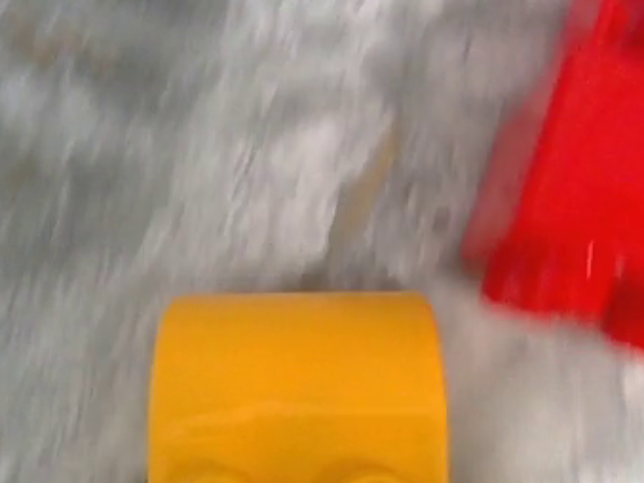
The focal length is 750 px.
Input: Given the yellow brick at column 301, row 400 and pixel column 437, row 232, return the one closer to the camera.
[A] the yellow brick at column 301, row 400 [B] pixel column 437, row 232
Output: A
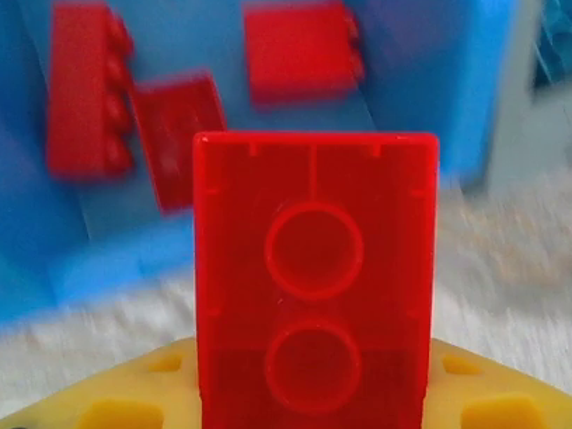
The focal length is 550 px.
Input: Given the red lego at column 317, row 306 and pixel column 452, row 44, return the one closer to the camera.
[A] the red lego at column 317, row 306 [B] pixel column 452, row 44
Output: A
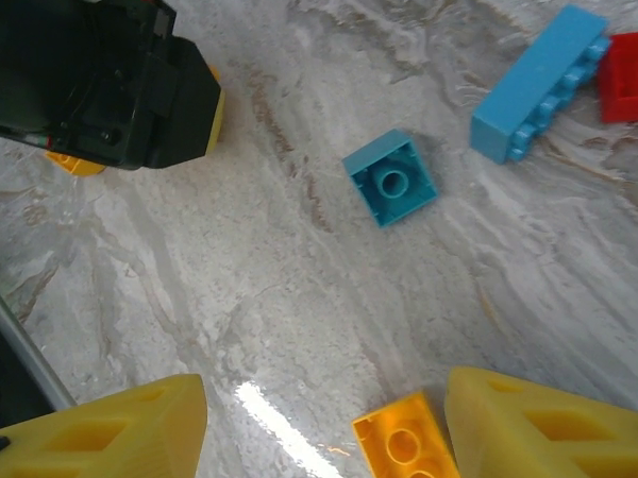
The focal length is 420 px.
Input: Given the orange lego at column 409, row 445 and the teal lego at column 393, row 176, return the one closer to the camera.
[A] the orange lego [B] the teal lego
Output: A
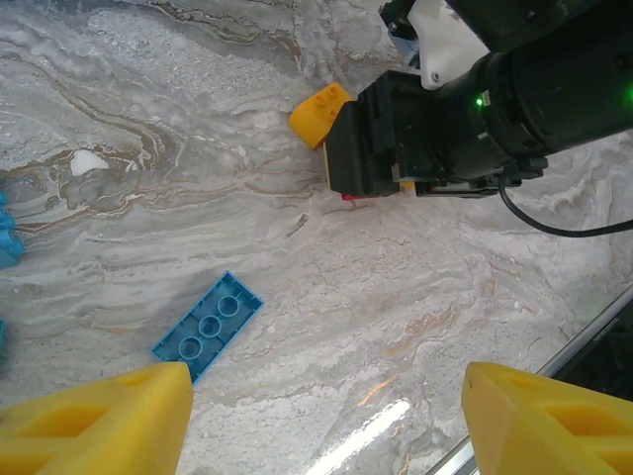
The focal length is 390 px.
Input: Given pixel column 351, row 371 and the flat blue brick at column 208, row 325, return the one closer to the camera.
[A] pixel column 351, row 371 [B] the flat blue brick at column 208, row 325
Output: B
